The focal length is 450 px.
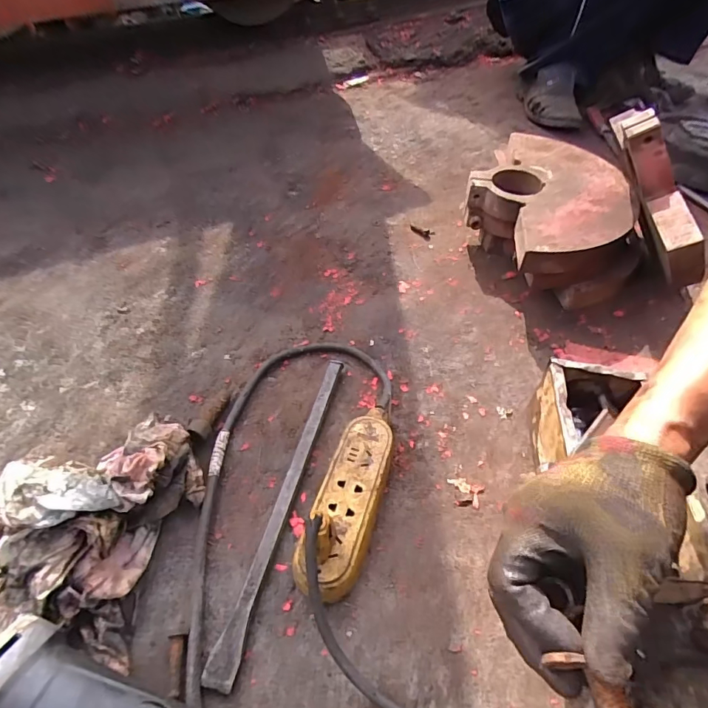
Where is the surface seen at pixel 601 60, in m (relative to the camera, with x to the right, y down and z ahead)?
(0.542, -0.642, 0.973)

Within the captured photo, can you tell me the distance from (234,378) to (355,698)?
34.0cm

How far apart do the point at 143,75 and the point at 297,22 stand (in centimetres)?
39.7

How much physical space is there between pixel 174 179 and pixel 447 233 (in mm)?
503

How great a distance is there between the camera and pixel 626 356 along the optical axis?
57.2cm

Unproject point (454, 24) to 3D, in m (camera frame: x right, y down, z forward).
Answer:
(0.276, -0.901, 1.219)

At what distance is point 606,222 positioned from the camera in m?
0.595

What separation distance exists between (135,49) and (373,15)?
1.965 feet

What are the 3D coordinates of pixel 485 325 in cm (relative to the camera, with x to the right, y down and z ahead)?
(18.2, -3.9, 61.3)

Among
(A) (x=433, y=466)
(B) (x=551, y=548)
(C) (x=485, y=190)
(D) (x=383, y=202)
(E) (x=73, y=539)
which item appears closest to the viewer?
(B) (x=551, y=548)

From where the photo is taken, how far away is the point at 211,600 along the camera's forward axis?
379 mm

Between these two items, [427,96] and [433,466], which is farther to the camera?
[427,96]

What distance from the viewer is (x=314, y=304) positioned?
0.638 m

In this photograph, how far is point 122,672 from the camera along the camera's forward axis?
32.4cm

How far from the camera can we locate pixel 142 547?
393 mm

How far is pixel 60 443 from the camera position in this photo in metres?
0.475

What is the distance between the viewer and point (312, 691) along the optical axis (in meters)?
0.340

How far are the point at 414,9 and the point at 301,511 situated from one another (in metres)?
1.358

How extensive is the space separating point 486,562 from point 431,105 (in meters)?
1.029

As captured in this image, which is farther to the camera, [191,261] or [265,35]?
[265,35]

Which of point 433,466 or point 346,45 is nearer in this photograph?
point 433,466

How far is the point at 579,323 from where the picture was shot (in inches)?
24.43

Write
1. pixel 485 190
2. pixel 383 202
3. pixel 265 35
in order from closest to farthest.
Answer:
pixel 485 190 → pixel 383 202 → pixel 265 35
